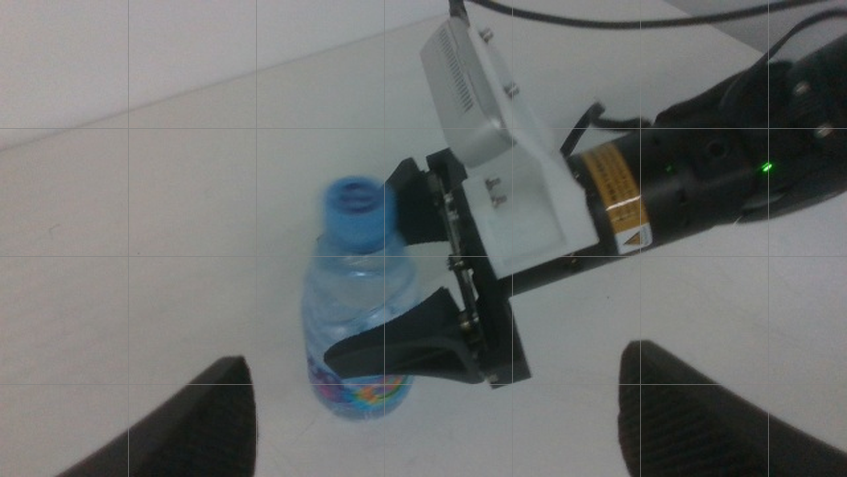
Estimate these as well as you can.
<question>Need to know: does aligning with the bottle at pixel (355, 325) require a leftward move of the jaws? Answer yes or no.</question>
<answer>yes</answer>
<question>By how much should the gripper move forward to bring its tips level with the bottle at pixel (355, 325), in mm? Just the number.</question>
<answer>150</answer>
